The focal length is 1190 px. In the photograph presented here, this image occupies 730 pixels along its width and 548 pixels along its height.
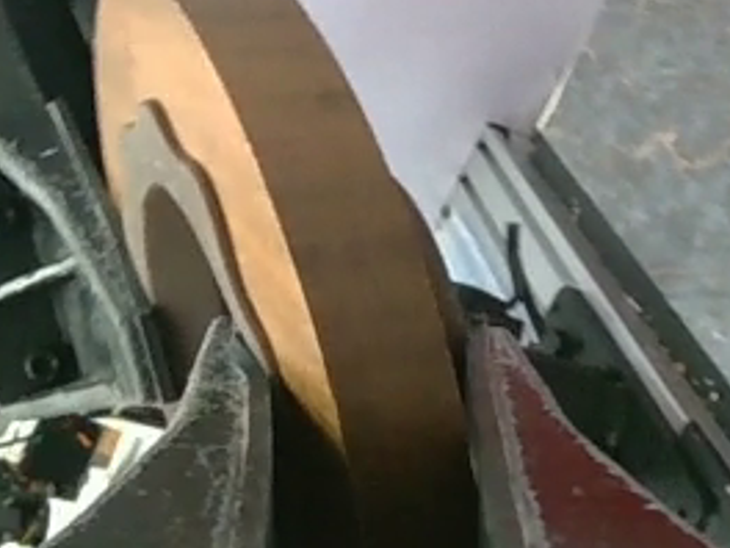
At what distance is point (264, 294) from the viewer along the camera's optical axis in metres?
0.119

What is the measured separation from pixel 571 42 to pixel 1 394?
694 millimetres

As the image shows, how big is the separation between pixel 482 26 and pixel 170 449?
2.512ft

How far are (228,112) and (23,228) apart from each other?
0.411ft

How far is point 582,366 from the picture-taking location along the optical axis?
638 millimetres

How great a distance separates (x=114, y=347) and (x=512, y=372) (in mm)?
94

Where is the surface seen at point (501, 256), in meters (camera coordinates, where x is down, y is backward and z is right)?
(-0.013, -0.794, 0.092)

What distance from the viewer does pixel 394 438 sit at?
0.366ft

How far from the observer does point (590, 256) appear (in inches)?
27.31

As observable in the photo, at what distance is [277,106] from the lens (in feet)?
0.380

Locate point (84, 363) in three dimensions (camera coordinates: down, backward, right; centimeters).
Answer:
(1.6, -21.8, -5.0)

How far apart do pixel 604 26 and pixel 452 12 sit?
117 millimetres

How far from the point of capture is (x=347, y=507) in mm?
112

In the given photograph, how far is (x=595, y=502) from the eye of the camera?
89 mm

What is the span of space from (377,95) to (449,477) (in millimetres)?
754

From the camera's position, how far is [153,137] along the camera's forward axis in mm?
141

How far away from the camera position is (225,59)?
4.66 inches

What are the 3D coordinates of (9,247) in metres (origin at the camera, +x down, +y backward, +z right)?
(-0.005, -0.229, -0.067)
